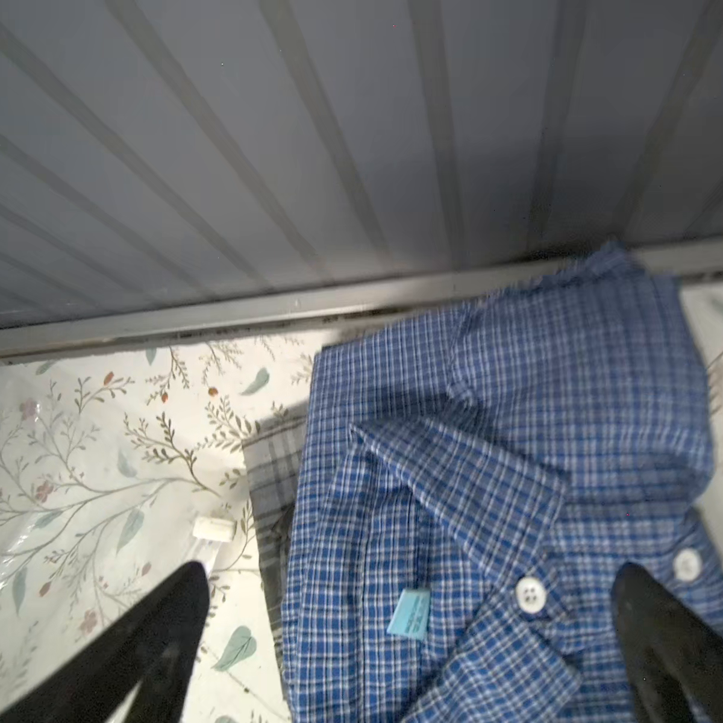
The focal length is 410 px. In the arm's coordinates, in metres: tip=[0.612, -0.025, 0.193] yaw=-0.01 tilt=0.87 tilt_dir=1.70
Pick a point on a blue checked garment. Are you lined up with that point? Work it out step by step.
Blue checked garment: at (510, 445)
Where the gripper would land, going straight down: (456, 562)
Gap right in the picture ≈ 0.029 m
Gap up in the picture ≈ 0.049 m
Picture right, in the arm's axes = (cos(yaw), sin(yaw)) = (cos(-0.01), sin(-0.01)) = (1.000, -0.010)
Picture up, in the arm's axes = (-sin(yaw), cos(yaw)) = (0.010, 1.000)
Move = gap right * picture right + gap up * picture up = 0.029 * (1.000, -0.010) + 0.049 * (0.010, 1.000) = (0.029, 0.049) m
New position = tip + move = (0.612, -0.025) + (0.029, 0.049) = (0.641, 0.024) m
Distance to move = sqrt(0.029^2 + 0.049^2) = 0.057 m
Lined up (within 0.02 m)? 0.057 >= 0.02, so no
